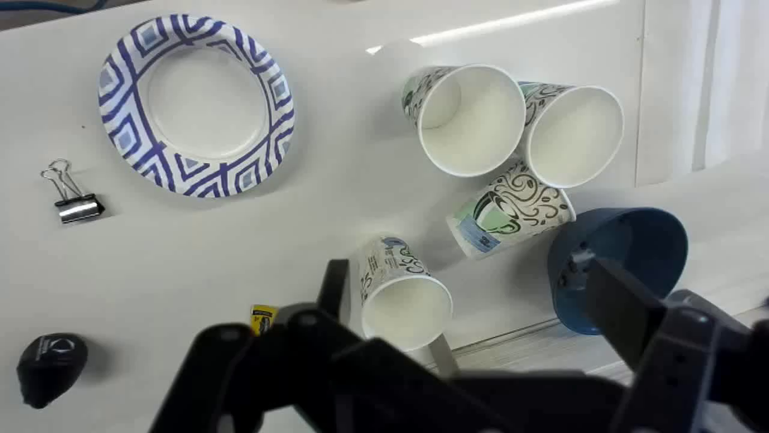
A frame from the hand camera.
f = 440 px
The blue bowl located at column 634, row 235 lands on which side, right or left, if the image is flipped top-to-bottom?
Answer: right
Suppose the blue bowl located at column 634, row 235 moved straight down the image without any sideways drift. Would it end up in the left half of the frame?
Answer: no
